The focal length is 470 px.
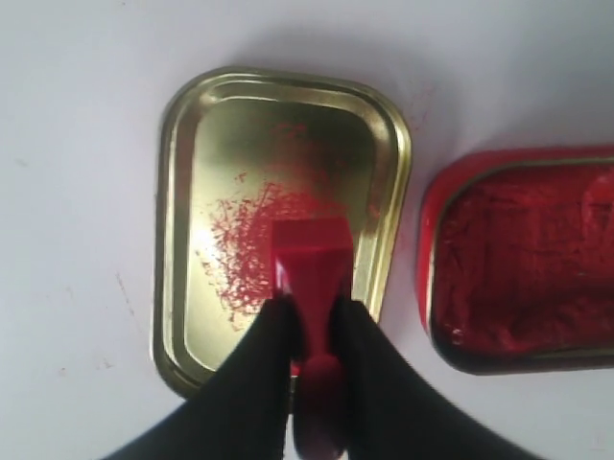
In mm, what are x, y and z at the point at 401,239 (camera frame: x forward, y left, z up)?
(177, -36, -11)

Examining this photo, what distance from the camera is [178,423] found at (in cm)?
6.8

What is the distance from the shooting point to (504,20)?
0.155 meters

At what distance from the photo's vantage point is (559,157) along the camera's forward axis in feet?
0.499

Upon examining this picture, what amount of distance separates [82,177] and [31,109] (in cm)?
2.7

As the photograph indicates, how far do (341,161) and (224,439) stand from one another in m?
0.115

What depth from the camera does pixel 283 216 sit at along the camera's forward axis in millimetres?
171

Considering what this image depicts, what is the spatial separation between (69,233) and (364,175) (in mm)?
109

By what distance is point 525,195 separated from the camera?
0.160 meters

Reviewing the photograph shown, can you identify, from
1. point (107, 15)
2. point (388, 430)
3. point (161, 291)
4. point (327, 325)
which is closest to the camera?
point (388, 430)

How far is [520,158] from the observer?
0.151 metres

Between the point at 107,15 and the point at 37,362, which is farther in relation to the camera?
the point at 37,362

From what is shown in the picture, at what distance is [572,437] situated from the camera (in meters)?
0.207

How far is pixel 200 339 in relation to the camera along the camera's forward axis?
18.6 cm

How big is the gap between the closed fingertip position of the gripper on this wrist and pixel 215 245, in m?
0.067

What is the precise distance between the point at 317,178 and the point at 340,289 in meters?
0.062

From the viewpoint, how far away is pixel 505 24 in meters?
0.155

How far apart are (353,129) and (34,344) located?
0.487 feet

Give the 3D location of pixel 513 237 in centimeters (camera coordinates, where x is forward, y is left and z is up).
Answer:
(17.3, -7.6, -1.0)

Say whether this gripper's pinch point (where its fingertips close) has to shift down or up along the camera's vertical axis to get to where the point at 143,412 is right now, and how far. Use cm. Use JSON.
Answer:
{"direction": "down", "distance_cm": 5.3}

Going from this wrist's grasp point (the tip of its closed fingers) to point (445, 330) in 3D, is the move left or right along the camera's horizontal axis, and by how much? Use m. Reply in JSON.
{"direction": "right", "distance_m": 0.050}

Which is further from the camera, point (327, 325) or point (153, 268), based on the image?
point (153, 268)

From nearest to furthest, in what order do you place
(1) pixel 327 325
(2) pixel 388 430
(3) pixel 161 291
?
(2) pixel 388 430, (1) pixel 327 325, (3) pixel 161 291

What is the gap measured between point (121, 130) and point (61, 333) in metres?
0.085

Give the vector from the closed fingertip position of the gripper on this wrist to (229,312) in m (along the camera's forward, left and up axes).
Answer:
(0.063, 0.031, -0.008)

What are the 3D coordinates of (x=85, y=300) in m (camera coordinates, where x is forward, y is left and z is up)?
(0.181, 0.083, -0.035)

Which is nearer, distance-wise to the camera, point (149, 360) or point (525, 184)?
point (525, 184)
